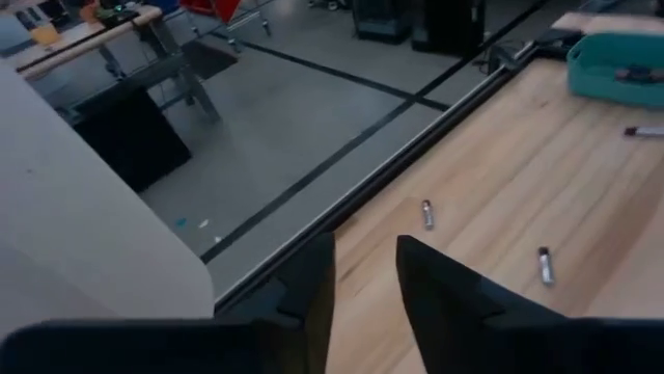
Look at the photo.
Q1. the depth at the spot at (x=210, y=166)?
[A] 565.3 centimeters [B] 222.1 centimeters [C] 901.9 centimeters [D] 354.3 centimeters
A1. [B] 222.1 centimeters

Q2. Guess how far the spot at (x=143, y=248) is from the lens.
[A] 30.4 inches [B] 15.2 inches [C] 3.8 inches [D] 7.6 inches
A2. [D] 7.6 inches

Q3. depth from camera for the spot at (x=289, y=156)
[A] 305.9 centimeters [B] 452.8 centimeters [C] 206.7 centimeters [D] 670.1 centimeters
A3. [C] 206.7 centimeters

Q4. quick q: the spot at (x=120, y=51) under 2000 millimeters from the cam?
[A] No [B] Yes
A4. [A] No

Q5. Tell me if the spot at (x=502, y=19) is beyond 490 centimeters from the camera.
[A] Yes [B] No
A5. [B] No

